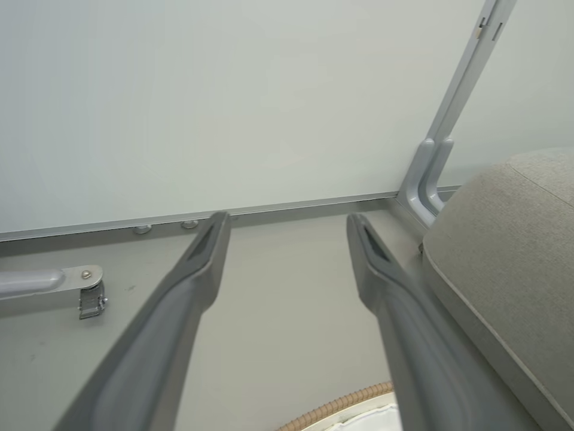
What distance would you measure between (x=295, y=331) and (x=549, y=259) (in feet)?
1.295

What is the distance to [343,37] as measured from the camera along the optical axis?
19.03 inches

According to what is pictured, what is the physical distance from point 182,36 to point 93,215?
36.2 cm

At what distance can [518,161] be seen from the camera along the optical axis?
46.1cm

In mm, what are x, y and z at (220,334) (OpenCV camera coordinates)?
(-116, 208, 510)

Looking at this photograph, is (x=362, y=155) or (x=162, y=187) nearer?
(x=162, y=187)

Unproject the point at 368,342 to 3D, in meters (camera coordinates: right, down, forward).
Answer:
(0.149, 0.233, 0.542)

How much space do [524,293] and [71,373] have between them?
2.201 feet

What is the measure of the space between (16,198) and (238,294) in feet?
1.381

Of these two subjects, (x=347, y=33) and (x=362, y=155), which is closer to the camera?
(x=347, y=33)

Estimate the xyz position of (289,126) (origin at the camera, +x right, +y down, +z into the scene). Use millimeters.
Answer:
(6, -173, 560)

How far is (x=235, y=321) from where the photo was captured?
0.533 meters

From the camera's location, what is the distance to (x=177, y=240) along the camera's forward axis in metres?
0.656

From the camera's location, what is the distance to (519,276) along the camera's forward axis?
0.412 meters

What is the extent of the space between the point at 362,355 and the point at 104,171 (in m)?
0.554

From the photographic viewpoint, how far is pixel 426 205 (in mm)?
809

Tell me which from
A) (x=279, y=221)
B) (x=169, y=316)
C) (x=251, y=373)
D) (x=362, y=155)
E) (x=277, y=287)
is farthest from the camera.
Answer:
(x=279, y=221)

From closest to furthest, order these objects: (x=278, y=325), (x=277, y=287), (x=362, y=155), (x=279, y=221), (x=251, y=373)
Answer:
(x=251, y=373) → (x=278, y=325) → (x=277, y=287) → (x=362, y=155) → (x=279, y=221)

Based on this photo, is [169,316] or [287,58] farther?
[287,58]

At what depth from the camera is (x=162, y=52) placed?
0.407 meters

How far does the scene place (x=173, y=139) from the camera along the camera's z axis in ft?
1.629

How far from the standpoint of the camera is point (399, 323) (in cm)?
6.9

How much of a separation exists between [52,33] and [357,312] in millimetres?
661
